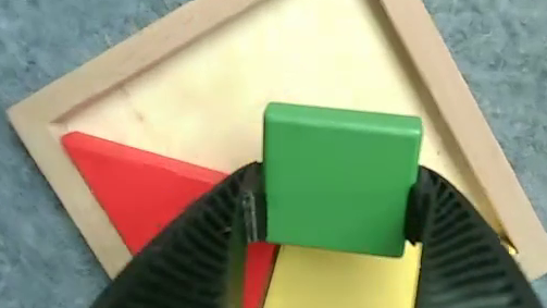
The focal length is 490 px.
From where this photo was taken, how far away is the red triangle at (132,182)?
14.4 cm.

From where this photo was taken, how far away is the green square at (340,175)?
11.3 cm.

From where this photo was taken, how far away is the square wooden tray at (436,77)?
14.1 cm.

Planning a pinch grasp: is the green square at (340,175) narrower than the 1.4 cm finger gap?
Nope.

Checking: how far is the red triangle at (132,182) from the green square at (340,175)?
6.8 cm.

